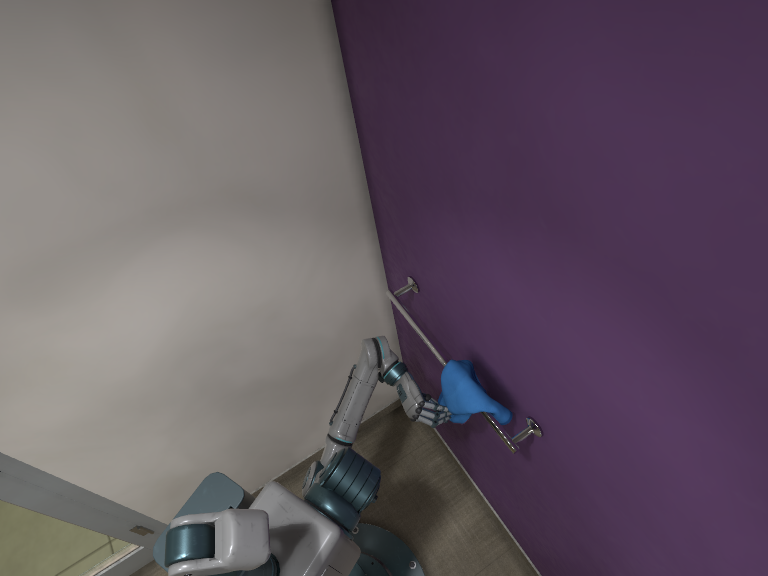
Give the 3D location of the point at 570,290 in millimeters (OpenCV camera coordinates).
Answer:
(251, 3, 701)

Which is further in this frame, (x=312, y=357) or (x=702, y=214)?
(x=312, y=357)

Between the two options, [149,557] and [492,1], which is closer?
[492,1]

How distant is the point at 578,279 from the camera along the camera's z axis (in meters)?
0.67

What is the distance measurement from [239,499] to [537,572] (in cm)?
130.3

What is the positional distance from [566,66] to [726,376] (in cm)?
34.9

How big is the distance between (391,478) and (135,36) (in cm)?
180.4

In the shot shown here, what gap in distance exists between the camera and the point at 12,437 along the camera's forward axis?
1182 mm

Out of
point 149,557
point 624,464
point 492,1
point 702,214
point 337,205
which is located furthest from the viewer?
point 149,557

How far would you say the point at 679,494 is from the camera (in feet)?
2.38

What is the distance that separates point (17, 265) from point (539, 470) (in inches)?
45.25

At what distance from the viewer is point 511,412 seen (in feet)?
3.76

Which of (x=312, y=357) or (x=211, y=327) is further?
(x=312, y=357)

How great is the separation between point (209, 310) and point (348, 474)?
541 millimetres

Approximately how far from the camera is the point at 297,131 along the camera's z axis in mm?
1040

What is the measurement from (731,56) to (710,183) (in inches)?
4.09

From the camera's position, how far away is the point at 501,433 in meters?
1.08

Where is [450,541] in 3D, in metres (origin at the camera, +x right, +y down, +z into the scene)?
(0.249, 0.950, 1.952)

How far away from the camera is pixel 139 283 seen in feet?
3.55

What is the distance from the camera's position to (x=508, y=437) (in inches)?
42.14

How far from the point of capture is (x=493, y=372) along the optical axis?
114.7 centimetres

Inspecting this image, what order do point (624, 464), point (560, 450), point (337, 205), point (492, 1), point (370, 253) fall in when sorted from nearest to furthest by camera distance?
point (492, 1)
point (624, 464)
point (560, 450)
point (337, 205)
point (370, 253)

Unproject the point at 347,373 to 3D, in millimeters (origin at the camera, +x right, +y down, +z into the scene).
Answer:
(-129, 301, 1835)
